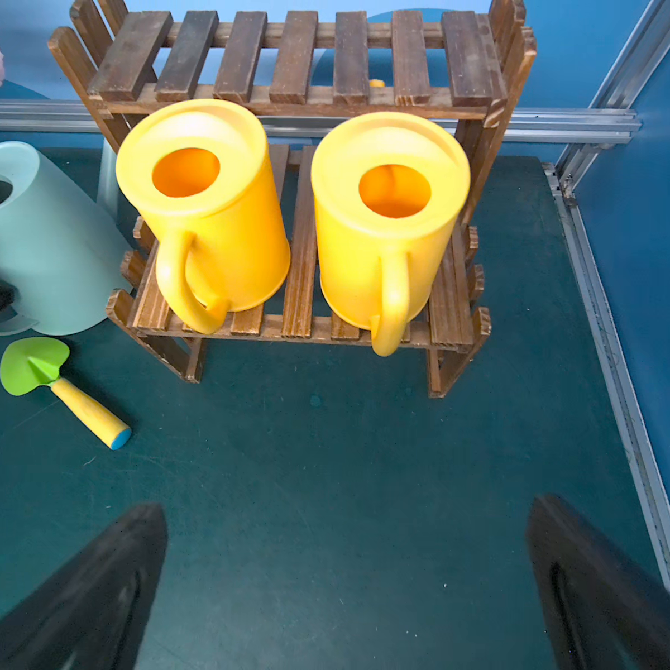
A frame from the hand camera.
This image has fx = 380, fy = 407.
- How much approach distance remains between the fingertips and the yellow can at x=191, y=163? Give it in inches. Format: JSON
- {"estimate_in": 7.8}
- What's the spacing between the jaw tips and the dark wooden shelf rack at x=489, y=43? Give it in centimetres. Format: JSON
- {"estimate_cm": 31.5}
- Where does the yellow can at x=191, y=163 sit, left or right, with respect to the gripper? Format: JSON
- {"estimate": "left"}
